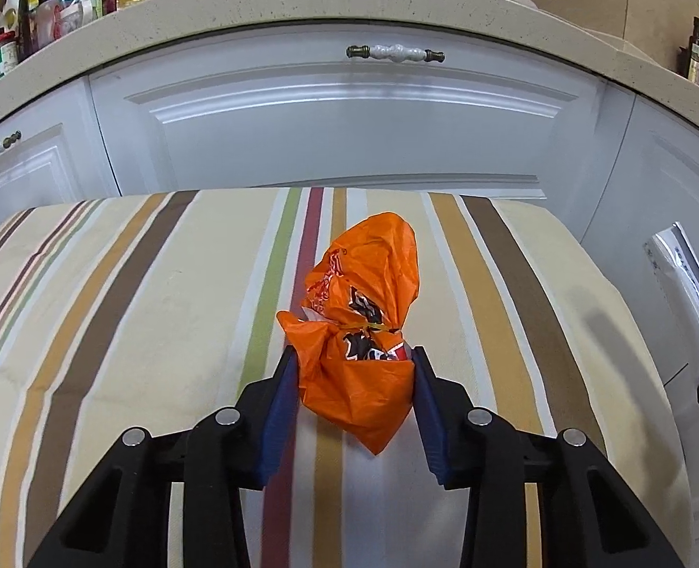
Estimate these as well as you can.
Input: How far does the striped cloth at [119, 305] lie from the point of view of this shot (inches)? Format: JSON
Output: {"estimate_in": 7.4}
Input: Is the surface at [499, 355] or is the surface at [219, 287] the farther one from the camera? Format: JSON
Output: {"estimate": "surface at [219, 287]"}
Input: Out of the surface at [479, 480] and the crumpled orange plastic bag at [363, 326], which one is the farther away? Format: JSON
Output: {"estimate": "crumpled orange plastic bag at [363, 326]"}
Input: Find the distance between the surface at [460, 278] and the camera. In inches, please. Format: JSON
Output: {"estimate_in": 8.2}
Input: Does the gap between the lens and the surface at [411, 76] exceed 11 inches? Format: JSON
Output: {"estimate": true}
Input: So which is further, the surface at [335, 170] or the surface at [125, 415]? Format: JSON
Output: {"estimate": "surface at [335, 170]"}
